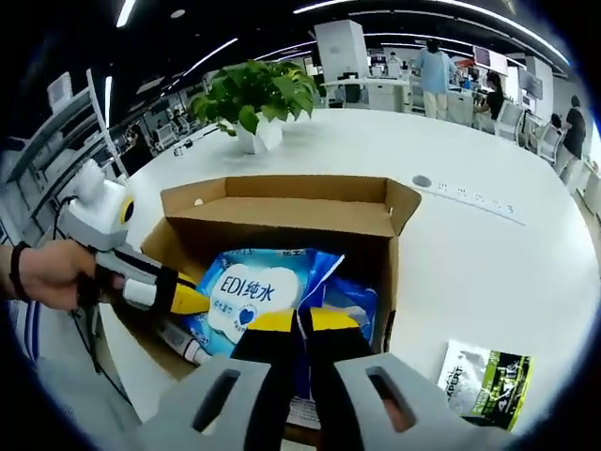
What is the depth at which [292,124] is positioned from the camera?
781 millimetres

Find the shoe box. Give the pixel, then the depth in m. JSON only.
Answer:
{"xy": [282, 211], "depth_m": 0.230}

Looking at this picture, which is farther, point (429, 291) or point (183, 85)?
point (183, 85)

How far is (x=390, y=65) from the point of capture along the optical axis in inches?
126.95

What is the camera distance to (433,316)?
0.16 metres

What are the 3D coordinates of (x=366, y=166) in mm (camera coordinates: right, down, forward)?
(140, -120, 399)

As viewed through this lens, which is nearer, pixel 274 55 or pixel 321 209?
pixel 321 209

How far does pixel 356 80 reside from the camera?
264.9 centimetres

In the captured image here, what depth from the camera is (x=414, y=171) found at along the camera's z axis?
35.8 cm

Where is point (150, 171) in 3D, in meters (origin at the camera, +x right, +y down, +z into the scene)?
(-0.868, -0.295, 0.873)

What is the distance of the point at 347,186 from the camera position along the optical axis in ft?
0.93

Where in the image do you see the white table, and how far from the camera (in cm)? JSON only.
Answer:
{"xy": [470, 254], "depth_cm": 19.6}

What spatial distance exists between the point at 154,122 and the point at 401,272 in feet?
21.35

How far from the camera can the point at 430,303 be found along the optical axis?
0.17m

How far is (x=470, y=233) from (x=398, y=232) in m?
0.19

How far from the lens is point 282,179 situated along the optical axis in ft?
1.04

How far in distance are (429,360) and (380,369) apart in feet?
0.49

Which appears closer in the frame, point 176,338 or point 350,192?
point 176,338

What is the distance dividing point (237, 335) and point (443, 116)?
2.71m
